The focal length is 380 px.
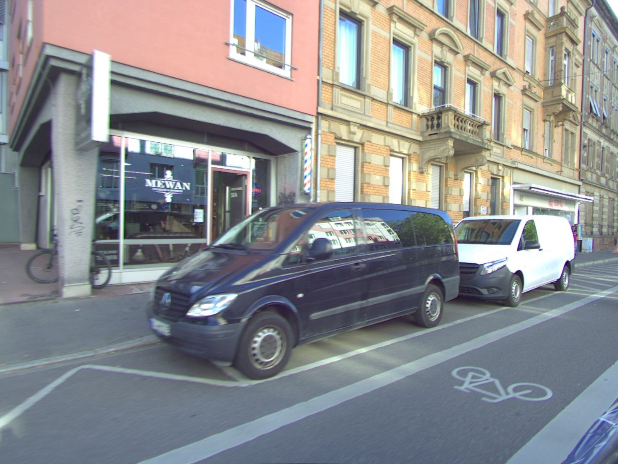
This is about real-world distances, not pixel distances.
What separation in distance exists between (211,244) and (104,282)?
12.0 feet

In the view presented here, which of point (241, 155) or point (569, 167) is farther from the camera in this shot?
point (569, 167)

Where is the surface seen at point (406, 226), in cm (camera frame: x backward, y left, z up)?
(-550, -138, 8)

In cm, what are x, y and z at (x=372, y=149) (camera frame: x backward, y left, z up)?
(-1183, -197, 243)

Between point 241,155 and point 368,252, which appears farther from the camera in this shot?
point 241,155

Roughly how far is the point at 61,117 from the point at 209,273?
186 inches

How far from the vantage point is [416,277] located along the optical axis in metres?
5.71

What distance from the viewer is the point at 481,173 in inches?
646

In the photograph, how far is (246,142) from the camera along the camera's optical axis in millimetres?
10323

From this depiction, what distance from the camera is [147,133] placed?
28.2ft

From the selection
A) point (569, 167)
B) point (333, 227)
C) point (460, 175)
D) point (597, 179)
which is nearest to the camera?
point (333, 227)

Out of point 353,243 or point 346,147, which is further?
point 346,147

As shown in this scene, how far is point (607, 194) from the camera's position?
30.1m

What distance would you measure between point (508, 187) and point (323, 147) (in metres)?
12.1

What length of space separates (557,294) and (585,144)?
2228 centimetres

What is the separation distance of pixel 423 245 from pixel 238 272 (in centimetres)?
321

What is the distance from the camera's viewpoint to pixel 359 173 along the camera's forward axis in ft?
38.2

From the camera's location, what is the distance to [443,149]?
12823 mm

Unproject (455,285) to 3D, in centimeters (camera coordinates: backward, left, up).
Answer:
(-644, -244, -85)

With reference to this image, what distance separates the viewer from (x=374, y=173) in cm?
1192

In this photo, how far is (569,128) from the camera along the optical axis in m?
24.0

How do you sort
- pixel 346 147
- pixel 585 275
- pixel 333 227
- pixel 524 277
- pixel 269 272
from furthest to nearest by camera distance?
pixel 585 275 → pixel 346 147 → pixel 524 277 → pixel 333 227 → pixel 269 272

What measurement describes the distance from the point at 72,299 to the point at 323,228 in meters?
4.61
